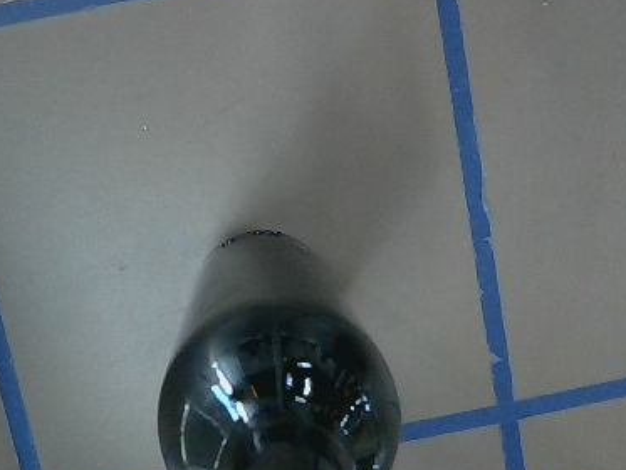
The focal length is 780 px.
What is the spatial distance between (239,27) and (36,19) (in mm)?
92

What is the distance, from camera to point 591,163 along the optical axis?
0.380m

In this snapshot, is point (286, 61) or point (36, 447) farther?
point (36, 447)

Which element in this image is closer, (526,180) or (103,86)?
(103,86)

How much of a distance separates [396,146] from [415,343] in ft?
0.321

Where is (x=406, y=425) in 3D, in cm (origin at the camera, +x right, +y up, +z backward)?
(4.7, -9.6, -39.7)

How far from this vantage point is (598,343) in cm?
39.7

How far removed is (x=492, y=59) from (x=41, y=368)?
26.2 centimetres

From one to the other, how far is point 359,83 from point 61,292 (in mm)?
174

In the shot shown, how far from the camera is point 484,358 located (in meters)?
0.394

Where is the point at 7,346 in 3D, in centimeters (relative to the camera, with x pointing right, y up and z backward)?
(-14.8, -5.4, -37.1)

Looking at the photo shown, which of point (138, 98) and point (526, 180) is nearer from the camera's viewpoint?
point (138, 98)

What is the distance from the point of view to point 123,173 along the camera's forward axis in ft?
1.182

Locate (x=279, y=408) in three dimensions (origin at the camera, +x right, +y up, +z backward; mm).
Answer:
(-9, -46, -206)

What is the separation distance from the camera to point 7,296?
366mm

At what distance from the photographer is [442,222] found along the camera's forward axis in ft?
1.242

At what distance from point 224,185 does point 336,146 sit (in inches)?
2.21

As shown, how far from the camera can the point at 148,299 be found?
0.373m

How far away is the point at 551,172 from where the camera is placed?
37.9cm

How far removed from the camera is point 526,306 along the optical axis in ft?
1.281

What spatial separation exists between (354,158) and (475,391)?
0.133 m
